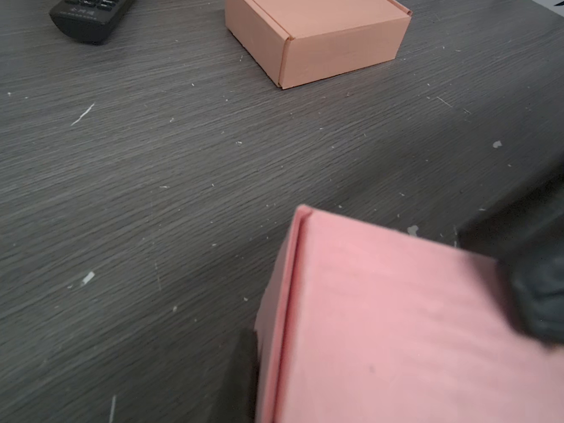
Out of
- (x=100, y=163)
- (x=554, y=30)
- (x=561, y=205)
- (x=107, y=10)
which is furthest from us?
(x=554, y=30)

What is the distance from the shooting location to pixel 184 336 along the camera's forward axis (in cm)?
14.0

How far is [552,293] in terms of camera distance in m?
0.060

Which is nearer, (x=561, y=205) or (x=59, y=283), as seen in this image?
(x=561, y=205)

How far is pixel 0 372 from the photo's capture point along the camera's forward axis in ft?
0.393

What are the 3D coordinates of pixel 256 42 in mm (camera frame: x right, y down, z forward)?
(-23, -140, 239)

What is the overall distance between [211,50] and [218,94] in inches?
2.40

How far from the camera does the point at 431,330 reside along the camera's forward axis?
0.196 feet

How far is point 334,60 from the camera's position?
248 mm

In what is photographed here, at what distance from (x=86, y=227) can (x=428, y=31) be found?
0.411m

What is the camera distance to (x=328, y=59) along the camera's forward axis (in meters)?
0.243

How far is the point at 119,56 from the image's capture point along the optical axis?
0.745ft

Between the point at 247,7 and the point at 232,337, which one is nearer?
the point at 232,337

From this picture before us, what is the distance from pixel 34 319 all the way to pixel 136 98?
15.0cm

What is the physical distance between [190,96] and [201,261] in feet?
0.432

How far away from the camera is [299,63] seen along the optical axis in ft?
0.746

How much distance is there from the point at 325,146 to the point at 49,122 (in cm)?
19.8

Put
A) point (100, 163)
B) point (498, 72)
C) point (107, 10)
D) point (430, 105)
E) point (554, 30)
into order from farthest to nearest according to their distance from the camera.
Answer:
point (554, 30) → point (498, 72) → point (430, 105) → point (107, 10) → point (100, 163)

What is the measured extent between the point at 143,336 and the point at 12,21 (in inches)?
11.35

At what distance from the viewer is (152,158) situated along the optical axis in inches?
7.25

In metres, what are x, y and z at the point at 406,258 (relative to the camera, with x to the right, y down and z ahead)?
(0.028, 0.009, 0.066)

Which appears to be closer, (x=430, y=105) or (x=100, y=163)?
(x=100, y=163)

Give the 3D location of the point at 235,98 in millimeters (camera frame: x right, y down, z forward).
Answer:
(-38, -88, 227)
